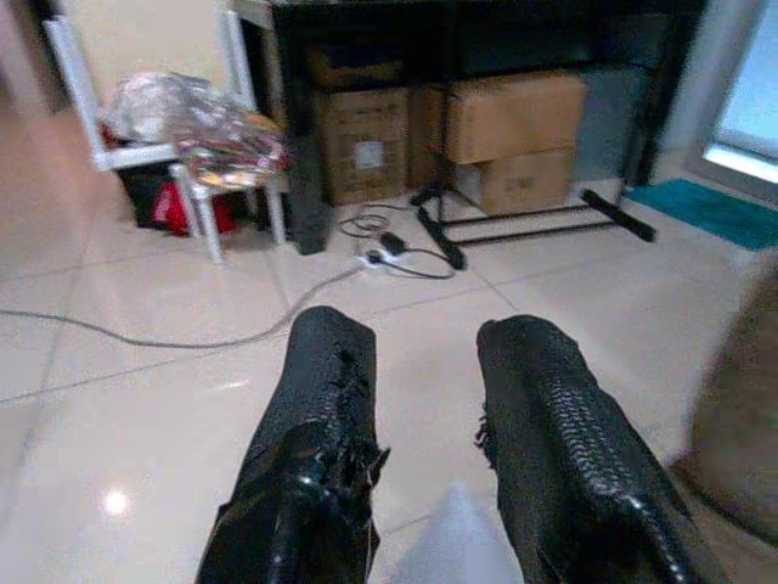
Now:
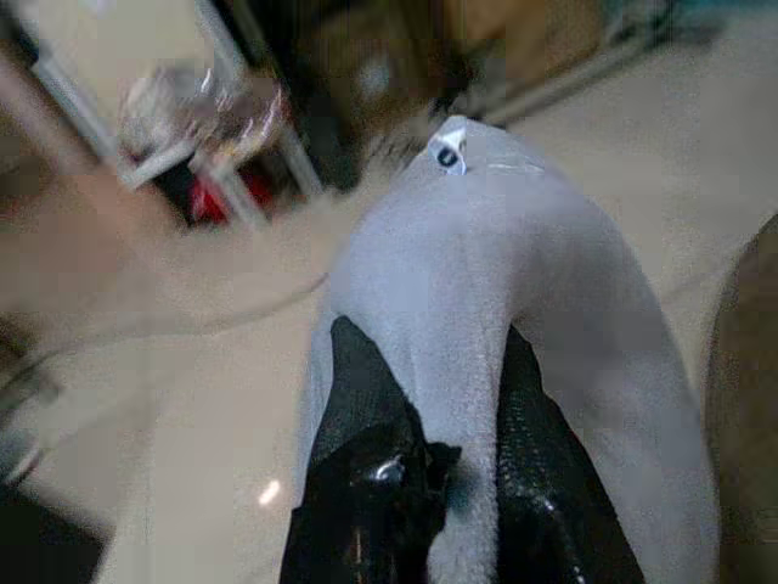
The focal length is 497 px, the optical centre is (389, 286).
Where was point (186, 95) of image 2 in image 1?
[193, 118]
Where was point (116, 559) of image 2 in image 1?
out of view
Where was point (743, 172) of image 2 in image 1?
[642, 369]
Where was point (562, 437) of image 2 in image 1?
on the gripper
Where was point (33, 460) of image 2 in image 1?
out of view
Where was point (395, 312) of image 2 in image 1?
out of view
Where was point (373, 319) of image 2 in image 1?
out of view
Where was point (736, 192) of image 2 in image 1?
[633, 386]
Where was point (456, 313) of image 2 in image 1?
out of view
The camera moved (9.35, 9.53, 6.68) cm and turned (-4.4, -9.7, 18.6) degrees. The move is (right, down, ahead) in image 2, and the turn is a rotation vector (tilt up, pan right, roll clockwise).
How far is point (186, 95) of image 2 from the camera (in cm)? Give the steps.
In image 1: (193, 118)
Lens distortion: small
Corrected for the turn = (193, 118) rotated by (4.4, 9.7, -18.6) degrees = (233, 143)
Disparity in y = 143 − 95 = 48 px
Pixels from centre = 143 − 286 = -143 px
Depth = (focal length × move down − pixels from centre × move ahead) / disparity = (497 × 9.53 − (-143) × 6.68) / 48 = (4736.41 − (-955.24)) / 48 = 5691.65 / 48 = 118.6 cm
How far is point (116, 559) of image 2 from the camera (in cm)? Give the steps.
In image 1: out of view, so can't triangulate
Depth ≈ 82.7 cm
